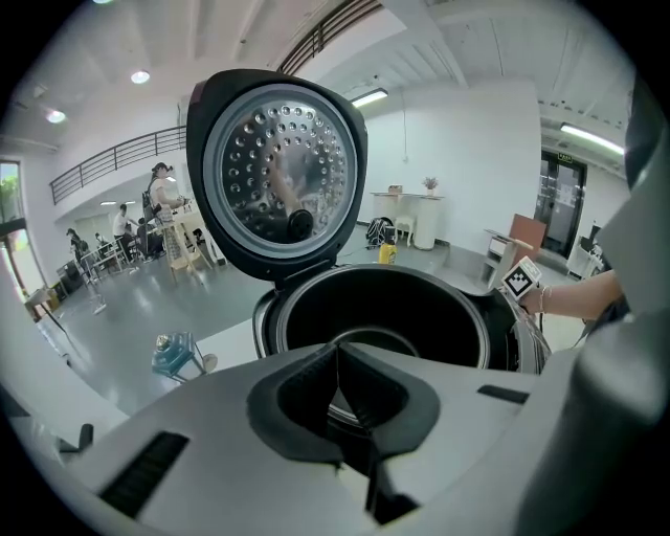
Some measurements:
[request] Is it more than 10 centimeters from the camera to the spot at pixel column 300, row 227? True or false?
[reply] true
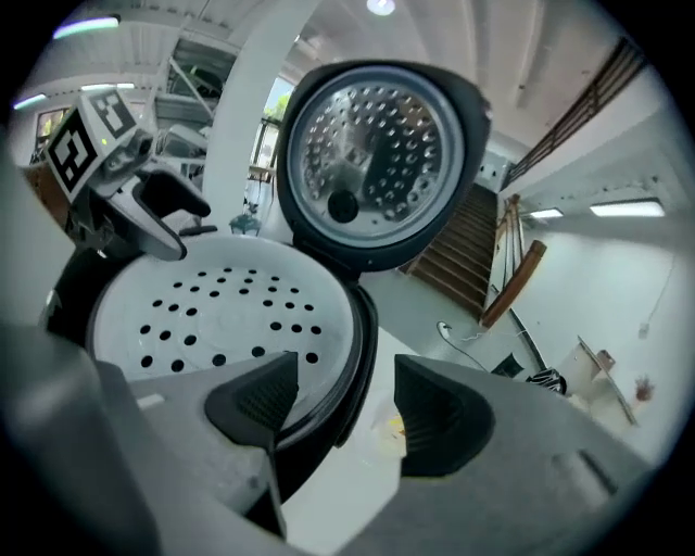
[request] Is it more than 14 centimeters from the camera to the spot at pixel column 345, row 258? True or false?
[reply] true
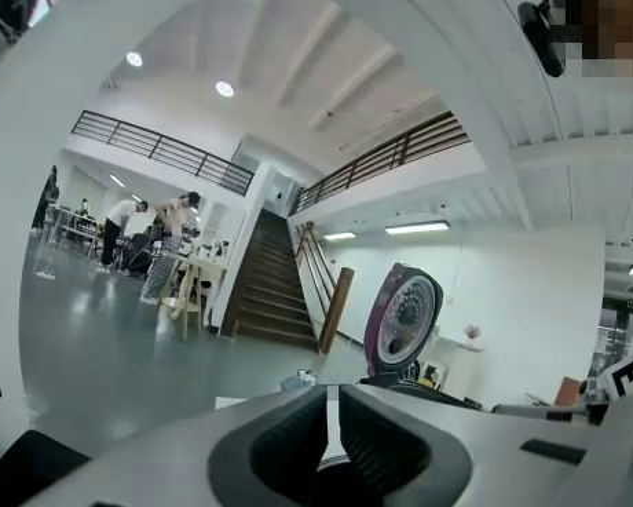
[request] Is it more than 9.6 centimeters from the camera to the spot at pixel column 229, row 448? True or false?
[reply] false
